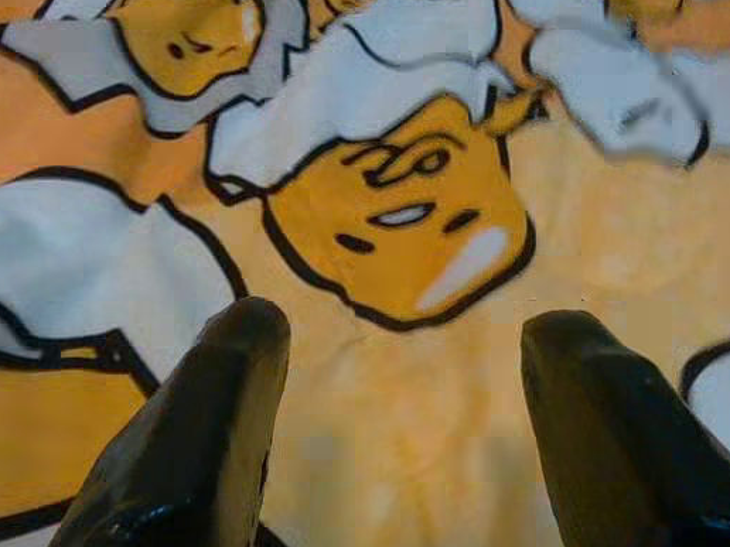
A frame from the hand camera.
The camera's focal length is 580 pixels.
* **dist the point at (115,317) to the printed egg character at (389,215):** 11.2 cm
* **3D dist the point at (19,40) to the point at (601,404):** 31.3 cm
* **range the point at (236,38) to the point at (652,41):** 26.8 cm
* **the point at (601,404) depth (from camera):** 7.3 cm
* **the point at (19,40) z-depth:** 27.7 cm
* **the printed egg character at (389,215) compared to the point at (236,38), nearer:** the printed egg character at (389,215)
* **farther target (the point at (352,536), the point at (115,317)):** the point at (115,317)
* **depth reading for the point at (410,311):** 20.6 cm
